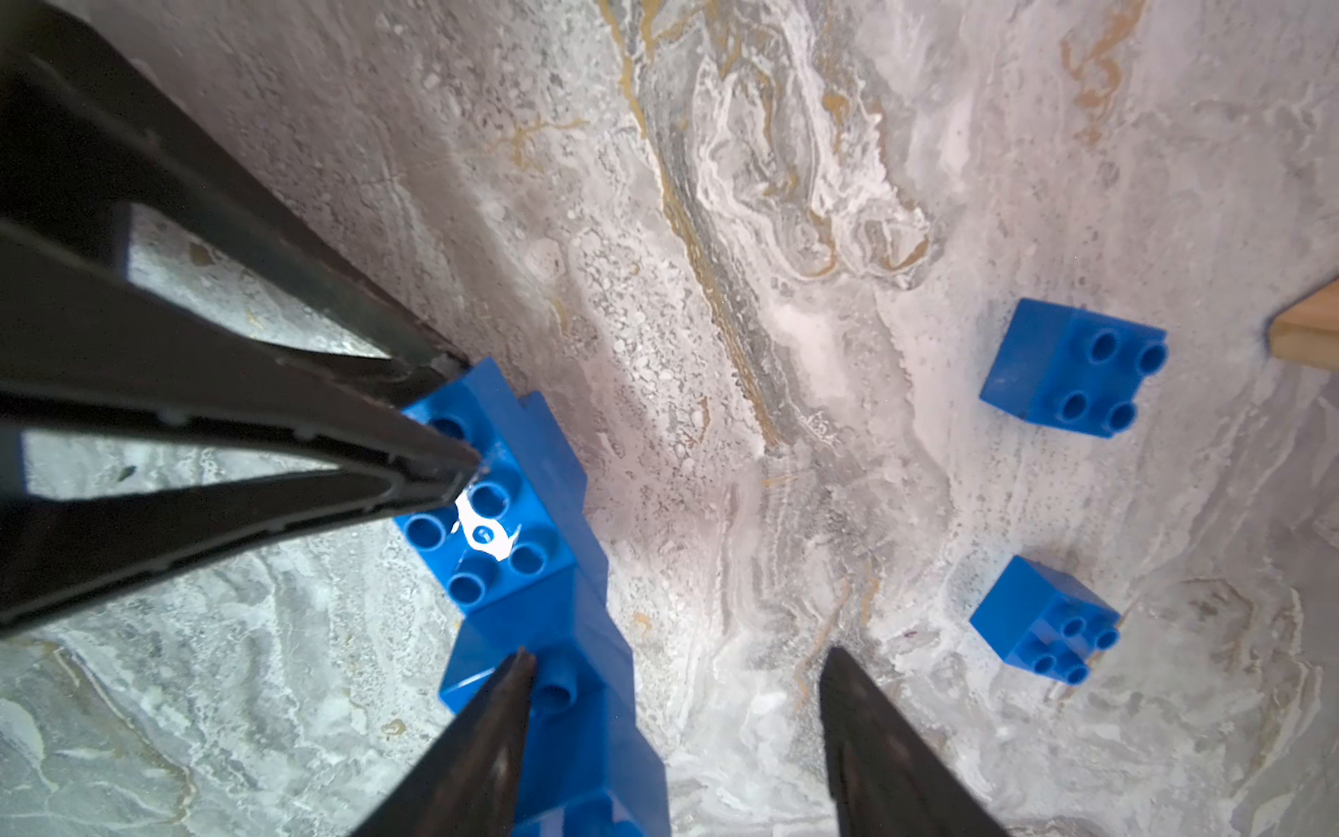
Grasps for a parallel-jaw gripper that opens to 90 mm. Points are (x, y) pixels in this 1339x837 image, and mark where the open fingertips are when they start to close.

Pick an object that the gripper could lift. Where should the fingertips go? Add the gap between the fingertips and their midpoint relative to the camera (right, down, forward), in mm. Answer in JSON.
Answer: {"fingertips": [[978, 663], [1066, 539]], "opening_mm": 57, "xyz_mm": [133, 69, 178]}

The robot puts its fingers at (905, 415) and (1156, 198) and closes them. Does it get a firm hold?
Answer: No

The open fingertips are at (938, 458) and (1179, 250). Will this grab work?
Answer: Yes

